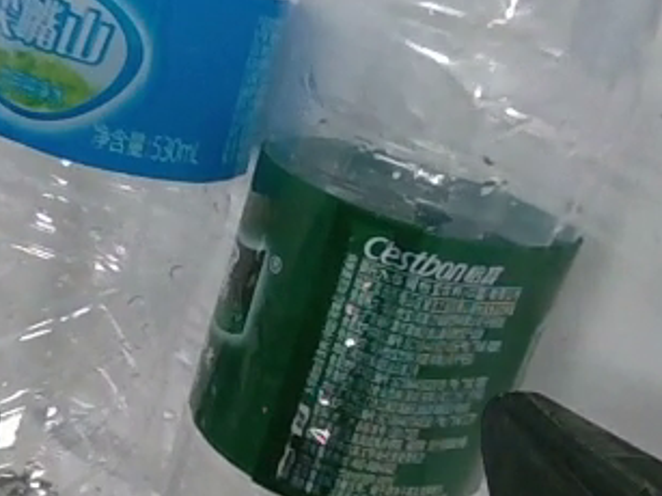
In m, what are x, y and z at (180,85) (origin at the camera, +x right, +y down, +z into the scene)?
(-0.029, -0.031, 0.176)

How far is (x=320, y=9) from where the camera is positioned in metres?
0.179

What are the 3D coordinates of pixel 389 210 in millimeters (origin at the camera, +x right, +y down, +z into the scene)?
(9, -6, 156)

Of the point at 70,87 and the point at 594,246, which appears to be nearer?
the point at 70,87

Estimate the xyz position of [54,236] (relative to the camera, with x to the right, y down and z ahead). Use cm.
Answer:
(-5.7, -0.2, 18.7)

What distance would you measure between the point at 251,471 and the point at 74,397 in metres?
0.053

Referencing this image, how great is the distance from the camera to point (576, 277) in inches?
8.12

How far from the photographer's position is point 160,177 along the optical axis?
18.2 centimetres

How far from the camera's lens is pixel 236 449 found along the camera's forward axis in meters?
0.172

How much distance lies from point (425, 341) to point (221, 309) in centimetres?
4.2

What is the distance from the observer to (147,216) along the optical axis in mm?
187

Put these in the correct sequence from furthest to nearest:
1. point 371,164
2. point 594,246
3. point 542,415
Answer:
point 594,246, point 371,164, point 542,415

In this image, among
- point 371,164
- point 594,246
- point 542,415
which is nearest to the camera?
point 542,415

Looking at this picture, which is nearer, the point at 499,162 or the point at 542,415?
the point at 542,415

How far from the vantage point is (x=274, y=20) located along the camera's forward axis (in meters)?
0.186

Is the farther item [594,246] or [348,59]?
[594,246]

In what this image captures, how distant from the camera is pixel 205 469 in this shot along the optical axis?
0.180 m

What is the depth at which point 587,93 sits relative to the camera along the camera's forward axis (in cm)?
17.0

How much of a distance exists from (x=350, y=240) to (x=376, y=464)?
1.61 inches

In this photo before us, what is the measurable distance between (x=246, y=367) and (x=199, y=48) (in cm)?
6.0

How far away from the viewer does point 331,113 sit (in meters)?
0.172

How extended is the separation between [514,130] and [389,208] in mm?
27

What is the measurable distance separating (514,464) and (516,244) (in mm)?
44
